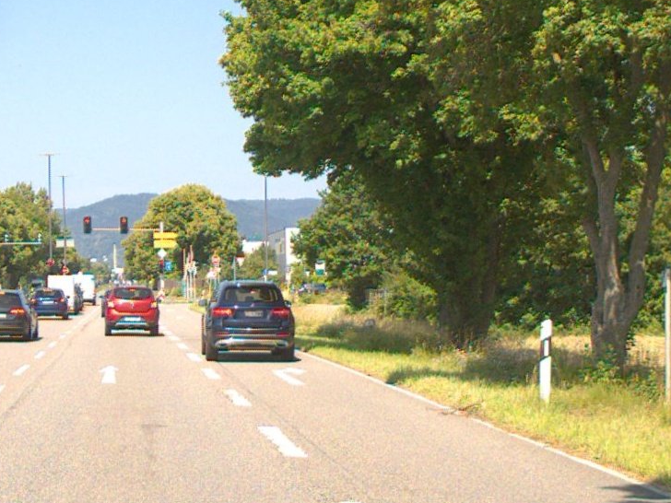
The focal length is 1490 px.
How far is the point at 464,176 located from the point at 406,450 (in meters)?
19.3

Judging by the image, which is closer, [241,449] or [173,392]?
[241,449]

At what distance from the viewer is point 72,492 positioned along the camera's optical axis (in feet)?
35.9

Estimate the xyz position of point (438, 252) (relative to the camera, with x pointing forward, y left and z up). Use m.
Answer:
(34.09, -2.29, -0.03)

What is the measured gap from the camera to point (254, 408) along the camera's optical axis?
62.0ft

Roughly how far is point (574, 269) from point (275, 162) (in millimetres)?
35903

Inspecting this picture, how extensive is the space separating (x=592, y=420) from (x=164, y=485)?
24.2 feet

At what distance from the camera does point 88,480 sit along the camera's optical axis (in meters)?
11.6

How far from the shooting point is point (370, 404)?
19741 mm

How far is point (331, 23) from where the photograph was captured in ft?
98.9

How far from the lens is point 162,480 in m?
11.7

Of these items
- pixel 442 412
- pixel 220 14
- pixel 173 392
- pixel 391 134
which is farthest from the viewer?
pixel 220 14

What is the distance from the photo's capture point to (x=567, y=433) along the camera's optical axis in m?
15.4

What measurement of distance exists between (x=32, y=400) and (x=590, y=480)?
9.60m

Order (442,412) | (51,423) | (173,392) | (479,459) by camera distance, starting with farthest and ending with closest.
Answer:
(173,392)
(442,412)
(51,423)
(479,459)

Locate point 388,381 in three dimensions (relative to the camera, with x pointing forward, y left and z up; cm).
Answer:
(2457, -86, -203)

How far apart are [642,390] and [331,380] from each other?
664 cm

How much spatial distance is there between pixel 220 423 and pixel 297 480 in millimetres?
5030

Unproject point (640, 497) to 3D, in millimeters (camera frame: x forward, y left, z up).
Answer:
(11359, -2232, -1734)

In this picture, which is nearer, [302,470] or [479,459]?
[302,470]

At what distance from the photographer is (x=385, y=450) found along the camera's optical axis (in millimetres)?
14399

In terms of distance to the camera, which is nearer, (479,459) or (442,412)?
(479,459)

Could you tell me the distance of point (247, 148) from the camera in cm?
3660
